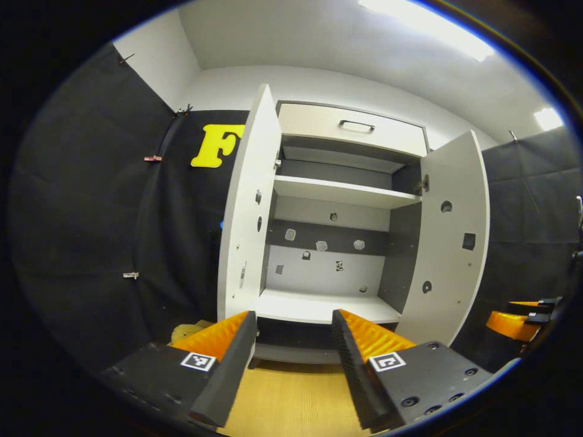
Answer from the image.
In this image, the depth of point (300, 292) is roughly 0.754 m.
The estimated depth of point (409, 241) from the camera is 0.559 m.
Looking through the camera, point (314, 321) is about 0.490 m away.
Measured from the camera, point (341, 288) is 0.748 m away.
